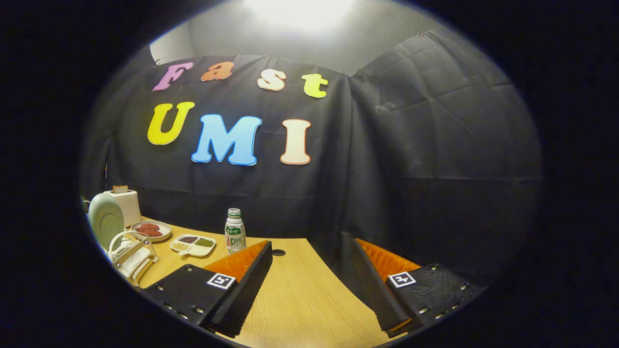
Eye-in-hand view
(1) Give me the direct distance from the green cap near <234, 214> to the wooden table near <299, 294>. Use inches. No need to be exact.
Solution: 12 inches
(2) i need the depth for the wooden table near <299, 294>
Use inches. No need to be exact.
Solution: 11 inches
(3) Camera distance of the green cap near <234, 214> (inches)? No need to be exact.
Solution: 16 inches
